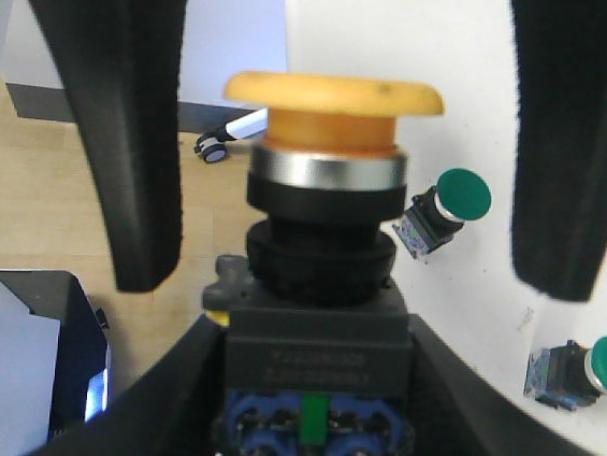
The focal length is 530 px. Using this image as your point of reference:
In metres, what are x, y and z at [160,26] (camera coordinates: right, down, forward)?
(-0.023, -0.032, 0.085)

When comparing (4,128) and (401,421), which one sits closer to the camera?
(401,421)

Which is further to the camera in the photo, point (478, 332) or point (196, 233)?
point (196, 233)

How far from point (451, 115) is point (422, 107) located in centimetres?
40.7

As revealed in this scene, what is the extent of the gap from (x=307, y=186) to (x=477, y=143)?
16.41 inches

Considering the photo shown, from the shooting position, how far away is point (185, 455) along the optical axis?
0.077 m

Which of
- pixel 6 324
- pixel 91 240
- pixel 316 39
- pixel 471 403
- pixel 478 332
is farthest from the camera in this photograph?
pixel 91 240

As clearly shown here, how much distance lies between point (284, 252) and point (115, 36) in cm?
4.3

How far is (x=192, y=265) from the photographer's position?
1.138 meters

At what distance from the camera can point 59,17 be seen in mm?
76

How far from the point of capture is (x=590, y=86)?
8.8 cm

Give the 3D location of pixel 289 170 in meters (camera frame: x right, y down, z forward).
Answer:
(-0.002, -0.010, 0.090)

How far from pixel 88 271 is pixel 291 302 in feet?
3.474

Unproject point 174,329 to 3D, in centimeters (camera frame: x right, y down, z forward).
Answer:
(-26.0, 20.5, 107.4)

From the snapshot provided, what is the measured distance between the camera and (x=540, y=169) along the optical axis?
0.322 ft

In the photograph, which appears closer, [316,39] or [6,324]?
[316,39]

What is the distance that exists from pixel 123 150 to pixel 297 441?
0.059m

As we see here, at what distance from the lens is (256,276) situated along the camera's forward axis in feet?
0.334

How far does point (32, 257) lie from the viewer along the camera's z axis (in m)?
1.044

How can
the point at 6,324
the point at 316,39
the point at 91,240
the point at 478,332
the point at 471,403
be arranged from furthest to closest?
the point at 91,240 → the point at 6,324 → the point at 316,39 → the point at 478,332 → the point at 471,403

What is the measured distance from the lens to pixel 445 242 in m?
0.413

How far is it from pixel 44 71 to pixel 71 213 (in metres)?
0.279

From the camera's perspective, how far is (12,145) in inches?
43.92
